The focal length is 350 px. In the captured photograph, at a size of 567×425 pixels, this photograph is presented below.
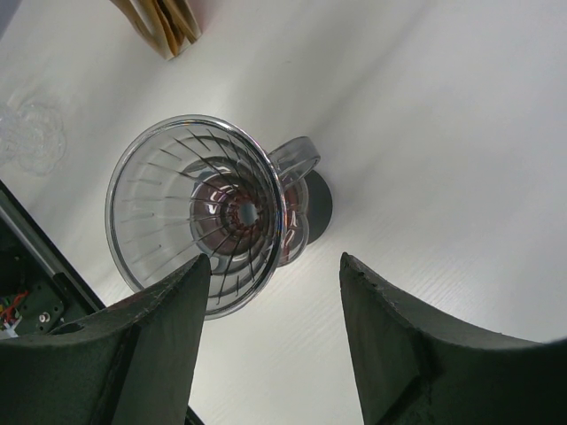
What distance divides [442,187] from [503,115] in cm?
8.3

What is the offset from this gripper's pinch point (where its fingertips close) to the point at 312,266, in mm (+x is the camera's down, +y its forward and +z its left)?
(34, 223, -35)

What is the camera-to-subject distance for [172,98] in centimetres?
41.2

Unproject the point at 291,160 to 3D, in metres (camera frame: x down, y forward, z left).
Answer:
(-0.027, 0.173, -0.004)

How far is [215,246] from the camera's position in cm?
22.6

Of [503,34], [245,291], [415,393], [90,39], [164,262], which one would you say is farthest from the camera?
[90,39]

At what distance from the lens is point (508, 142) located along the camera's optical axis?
0.314 meters

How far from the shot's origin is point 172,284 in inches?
4.14

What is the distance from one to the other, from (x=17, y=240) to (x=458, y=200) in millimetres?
570

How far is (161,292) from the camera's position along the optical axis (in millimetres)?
98

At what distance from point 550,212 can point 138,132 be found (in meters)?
0.446

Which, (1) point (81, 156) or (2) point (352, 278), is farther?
(1) point (81, 156)

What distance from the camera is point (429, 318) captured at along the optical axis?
0.082 m

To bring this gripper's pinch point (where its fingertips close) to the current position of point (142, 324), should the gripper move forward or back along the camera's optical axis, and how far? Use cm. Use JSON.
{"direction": "back", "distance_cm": 7.2}

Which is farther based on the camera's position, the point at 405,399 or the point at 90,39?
the point at 90,39

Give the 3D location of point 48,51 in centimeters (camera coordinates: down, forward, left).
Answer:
(-22.1, 46.3, 31.8)

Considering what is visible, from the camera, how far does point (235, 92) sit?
1.275 ft

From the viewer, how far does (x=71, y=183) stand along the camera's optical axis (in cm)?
46.2

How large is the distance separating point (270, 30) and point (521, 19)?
9.34 inches

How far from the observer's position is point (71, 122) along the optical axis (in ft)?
1.500

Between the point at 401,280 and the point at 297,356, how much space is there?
142 millimetres

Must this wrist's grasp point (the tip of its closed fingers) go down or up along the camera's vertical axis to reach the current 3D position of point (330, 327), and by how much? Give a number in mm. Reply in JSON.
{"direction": "down", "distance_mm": 99}

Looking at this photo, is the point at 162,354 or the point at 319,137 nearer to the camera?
the point at 162,354

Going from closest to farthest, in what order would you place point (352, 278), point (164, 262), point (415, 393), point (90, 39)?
point (415, 393)
point (352, 278)
point (164, 262)
point (90, 39)

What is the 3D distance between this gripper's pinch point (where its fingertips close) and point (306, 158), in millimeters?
57

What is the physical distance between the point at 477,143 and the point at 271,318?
27.5 centimetres

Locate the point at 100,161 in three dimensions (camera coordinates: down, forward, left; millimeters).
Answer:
(-70, 446, 237)
